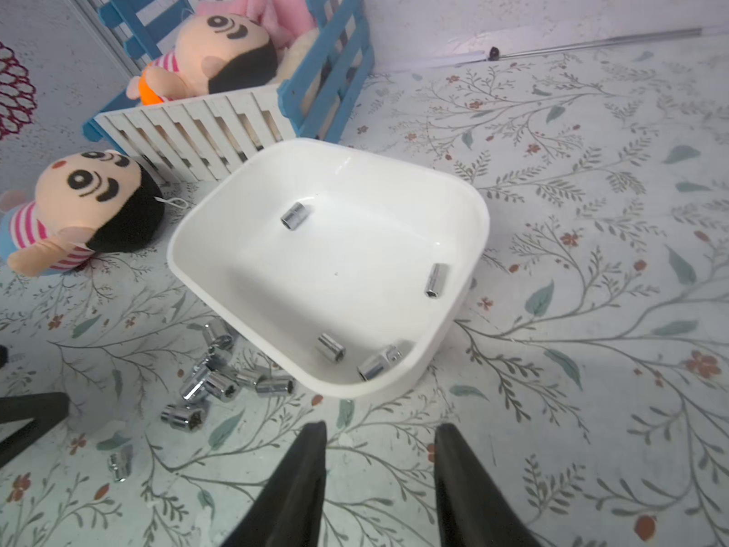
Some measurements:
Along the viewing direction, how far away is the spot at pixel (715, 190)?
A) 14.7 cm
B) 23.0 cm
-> B)
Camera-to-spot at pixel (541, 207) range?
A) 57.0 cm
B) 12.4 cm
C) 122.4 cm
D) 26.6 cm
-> D)
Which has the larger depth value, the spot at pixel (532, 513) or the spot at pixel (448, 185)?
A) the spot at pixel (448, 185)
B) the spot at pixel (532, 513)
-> A)
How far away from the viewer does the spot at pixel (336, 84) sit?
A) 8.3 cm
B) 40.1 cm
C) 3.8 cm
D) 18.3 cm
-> B)
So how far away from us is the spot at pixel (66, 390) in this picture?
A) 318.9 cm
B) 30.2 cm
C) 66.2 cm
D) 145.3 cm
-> B)
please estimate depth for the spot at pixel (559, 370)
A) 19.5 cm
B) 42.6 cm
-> A)
